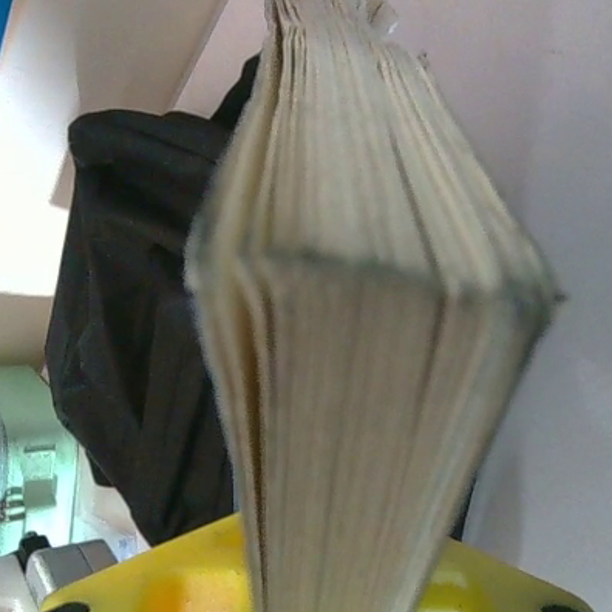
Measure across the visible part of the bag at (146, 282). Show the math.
Physical size ≈ 28.3 cm
Edges: (134, 520), (156, 114)
Size in pixels = √((156 - 134)² + (520 - 114)²) = 407 px
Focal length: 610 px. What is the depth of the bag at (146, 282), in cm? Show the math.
Depth = focal length · physical size / size in pixels = 610 · 28.3 / 407 = 42.4 cm
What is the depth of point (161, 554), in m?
0.07
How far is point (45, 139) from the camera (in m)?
0.54
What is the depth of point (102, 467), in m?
0.47
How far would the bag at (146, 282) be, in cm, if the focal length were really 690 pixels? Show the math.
Depth = focal length · physical size / size in pixels = 690 · 28.3 / 407 = 48.0 cm
